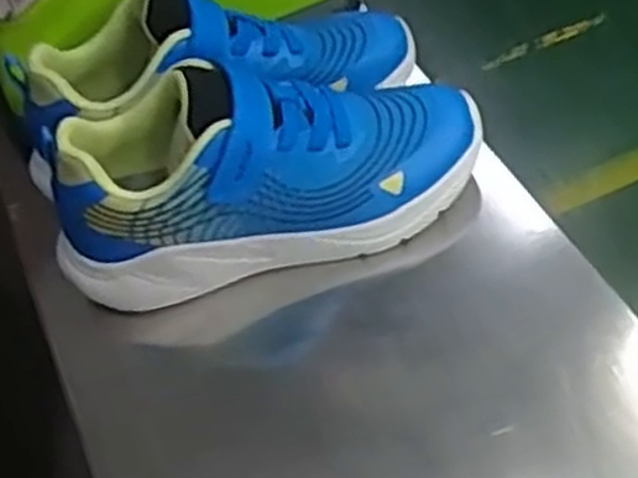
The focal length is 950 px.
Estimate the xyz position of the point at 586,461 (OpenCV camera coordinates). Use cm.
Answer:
(11.8, 9.8, 40.7)

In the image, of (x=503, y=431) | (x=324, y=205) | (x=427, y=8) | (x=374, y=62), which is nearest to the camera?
(x=503, y=431)

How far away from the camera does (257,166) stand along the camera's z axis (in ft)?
1.52

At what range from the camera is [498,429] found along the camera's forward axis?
0.43m

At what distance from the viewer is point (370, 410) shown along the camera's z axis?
448 millimetres

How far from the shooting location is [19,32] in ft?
1.90

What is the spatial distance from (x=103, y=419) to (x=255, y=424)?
8.0 cm

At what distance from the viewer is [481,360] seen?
450 mm

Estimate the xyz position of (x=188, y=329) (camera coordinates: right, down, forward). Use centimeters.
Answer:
(-7.1, 4.9, 52.6)

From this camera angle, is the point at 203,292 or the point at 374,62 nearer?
the point at 203,292

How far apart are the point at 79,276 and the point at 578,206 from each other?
27.9 centimetres

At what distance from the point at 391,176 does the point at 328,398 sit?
0.12 meters

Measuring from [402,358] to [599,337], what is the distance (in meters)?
0.10

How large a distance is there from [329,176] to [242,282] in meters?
0.07

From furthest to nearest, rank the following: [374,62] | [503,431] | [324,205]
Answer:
1. [374,62]
2. [324,205]
3. [503,431]

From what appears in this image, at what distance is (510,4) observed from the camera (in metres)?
0.90

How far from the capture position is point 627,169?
0.55 metres

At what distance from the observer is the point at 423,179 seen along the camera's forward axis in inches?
19.71

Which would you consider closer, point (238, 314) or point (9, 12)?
point (238, 314)

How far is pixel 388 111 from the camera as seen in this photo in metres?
0.52

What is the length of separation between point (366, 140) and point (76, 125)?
0.487 ft

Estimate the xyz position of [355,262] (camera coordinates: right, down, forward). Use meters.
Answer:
(0.020, 0.013, 0.516)

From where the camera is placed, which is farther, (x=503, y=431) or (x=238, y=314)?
(x=238, y=314)
